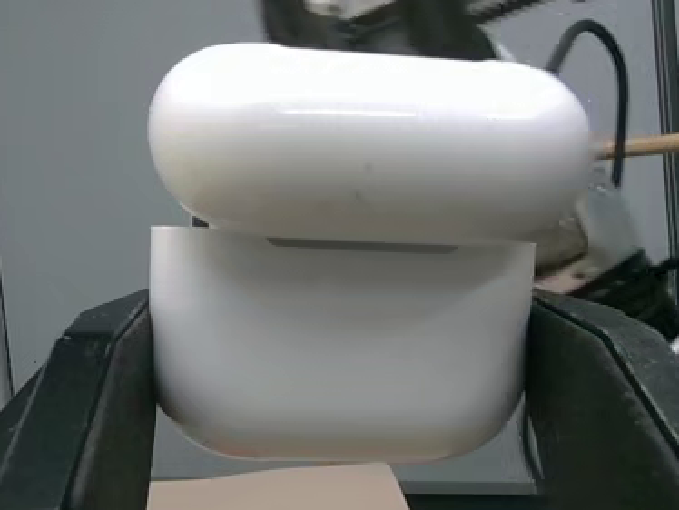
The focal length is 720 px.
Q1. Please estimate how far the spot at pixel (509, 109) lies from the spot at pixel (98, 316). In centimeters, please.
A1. 5.3 centimetres.

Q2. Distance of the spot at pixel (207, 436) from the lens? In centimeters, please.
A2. 8.9 centimetres.

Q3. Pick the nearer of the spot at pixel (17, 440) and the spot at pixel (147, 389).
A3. The spot at pixel (17, 440).

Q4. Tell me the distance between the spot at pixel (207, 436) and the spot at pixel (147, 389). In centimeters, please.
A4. 1.0 centimetres.

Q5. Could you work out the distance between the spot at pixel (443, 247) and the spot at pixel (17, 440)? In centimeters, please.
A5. 5.3 centimetres.

